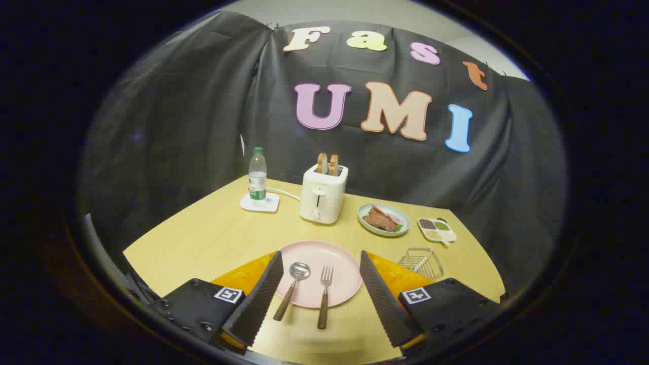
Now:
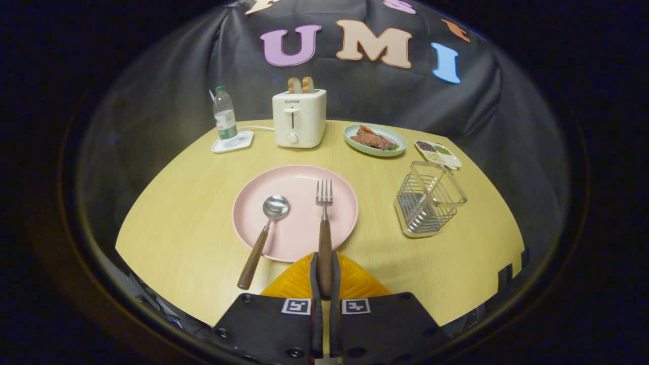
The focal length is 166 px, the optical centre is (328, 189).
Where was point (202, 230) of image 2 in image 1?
hidden
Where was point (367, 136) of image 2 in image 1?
[377, 217]
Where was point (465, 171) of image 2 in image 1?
[458, 243]
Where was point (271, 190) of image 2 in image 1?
[296, 258]
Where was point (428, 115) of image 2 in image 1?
[435, 189]
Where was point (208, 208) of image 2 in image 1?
[237, 260]
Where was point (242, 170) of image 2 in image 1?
[269, 233]
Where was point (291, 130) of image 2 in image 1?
[315, 207]
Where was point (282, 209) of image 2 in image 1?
[304, 273]
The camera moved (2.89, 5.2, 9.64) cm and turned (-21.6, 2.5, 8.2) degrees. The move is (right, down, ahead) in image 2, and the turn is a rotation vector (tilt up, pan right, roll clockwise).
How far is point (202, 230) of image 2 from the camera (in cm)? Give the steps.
In image 1: hidden, so can't triangulate
Depth by eye ≈ 22.4 cm
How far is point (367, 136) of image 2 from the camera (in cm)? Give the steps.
In image 1: (377, 217)
Lens distortion: too large to triangulate
Depth by eye ≈ 45.2 cm
